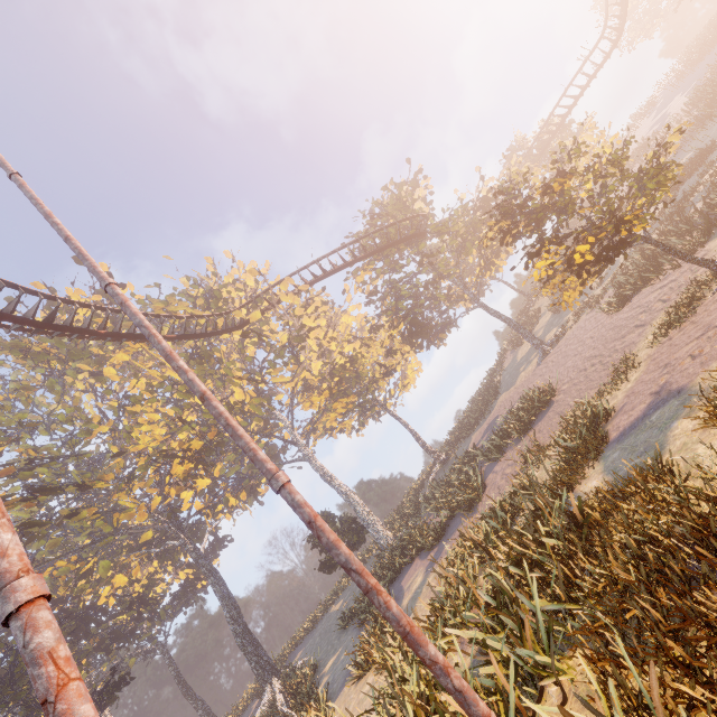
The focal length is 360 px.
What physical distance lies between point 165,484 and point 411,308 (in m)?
26.2

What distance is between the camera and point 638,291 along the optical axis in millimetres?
17484

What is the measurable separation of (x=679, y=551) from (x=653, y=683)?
1.85 meters

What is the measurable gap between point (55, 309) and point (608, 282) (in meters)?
31.7

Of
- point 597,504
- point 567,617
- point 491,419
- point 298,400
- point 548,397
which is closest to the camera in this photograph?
point 567,617

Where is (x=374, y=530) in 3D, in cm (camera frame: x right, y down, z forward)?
(129, 1371, 2858)

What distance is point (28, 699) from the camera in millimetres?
24672

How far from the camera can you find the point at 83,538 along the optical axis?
28.8 meters

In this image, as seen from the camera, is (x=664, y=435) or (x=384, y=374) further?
(x=384, y=374)

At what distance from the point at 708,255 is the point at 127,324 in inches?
1389

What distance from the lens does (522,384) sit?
91.9 feet

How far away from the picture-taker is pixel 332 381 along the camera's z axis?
36344mm

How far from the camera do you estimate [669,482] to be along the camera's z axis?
18.8 feet

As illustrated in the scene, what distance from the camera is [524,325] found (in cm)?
4022

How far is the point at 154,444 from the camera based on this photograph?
30.4 metres

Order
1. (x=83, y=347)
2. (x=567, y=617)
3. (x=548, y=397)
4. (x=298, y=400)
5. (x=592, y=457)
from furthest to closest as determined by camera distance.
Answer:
(x=298, y=400) → (x=83, y=347) → (x=548, y=397) → (x=592, y=457) → (x=567, y=617)

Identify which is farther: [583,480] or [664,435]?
[583,480]

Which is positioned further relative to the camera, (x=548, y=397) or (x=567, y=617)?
(x=548, y=397)

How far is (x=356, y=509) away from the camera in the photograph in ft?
97.3

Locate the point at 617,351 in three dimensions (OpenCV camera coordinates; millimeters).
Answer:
(11083, -311, 15320)

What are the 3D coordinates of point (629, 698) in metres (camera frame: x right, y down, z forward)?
(2.55, 3.21, 3.38)

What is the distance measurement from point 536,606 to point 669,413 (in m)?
5.54

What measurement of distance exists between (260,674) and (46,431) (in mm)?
23458
